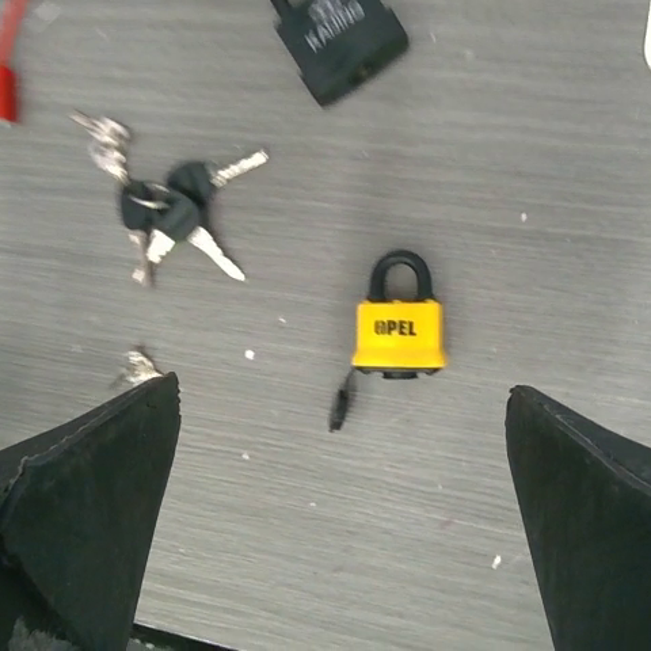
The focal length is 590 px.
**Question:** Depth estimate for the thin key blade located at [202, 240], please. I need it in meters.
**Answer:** 0.339 m

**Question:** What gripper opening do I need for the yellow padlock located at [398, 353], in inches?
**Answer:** 1.7 in

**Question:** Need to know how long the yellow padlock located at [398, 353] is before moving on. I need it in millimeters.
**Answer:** 68 mm

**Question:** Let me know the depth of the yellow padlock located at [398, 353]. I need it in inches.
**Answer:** 12.0 in

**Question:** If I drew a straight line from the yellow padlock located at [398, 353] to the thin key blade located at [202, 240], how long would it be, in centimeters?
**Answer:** 13.2 cm

